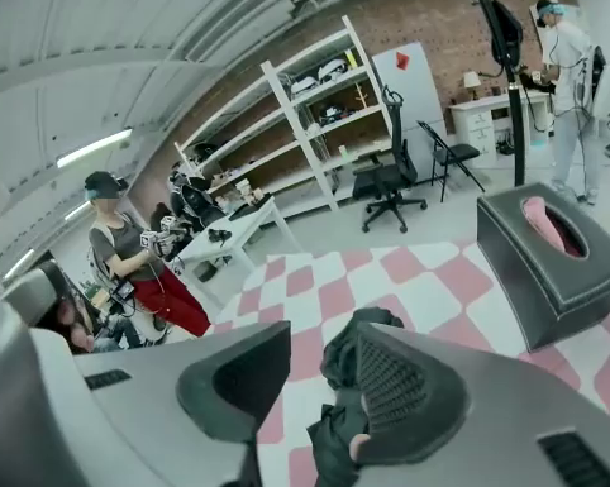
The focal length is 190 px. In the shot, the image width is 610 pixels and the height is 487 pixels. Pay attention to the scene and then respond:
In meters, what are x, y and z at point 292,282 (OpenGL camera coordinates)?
(-0.028, -0.090, -0.439)

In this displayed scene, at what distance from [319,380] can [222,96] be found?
3724 mm

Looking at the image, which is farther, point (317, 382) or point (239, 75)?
point (239, 75)

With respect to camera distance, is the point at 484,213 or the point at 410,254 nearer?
the point at 484,213

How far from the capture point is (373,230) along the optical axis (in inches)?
71.32

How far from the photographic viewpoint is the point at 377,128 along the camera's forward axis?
7.274 feet

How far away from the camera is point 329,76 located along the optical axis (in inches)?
62.67

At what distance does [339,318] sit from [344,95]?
2.758 meters

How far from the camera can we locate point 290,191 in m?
3.239

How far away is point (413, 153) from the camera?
182.1cm

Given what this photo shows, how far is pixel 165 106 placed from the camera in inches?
101.62

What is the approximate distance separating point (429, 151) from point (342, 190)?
47.76 inches

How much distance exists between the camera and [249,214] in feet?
4.281

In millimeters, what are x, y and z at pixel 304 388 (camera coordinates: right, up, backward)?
(-5, -208, -241)

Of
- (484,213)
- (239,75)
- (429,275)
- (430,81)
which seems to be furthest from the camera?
(239,75)

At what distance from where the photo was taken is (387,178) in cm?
144.2

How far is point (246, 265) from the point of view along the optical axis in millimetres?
1116

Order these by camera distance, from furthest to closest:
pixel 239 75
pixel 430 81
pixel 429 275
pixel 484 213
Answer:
pixel 239 75 > pixel 430 81 > pixel 429 275 > pixel 484 213

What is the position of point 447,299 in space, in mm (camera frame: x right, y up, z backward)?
(203, -85, -229)

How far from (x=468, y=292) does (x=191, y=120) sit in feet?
14.221

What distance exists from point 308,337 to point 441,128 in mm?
2343

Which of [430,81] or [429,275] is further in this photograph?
[430,81]

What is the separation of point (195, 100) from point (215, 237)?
3.193 m
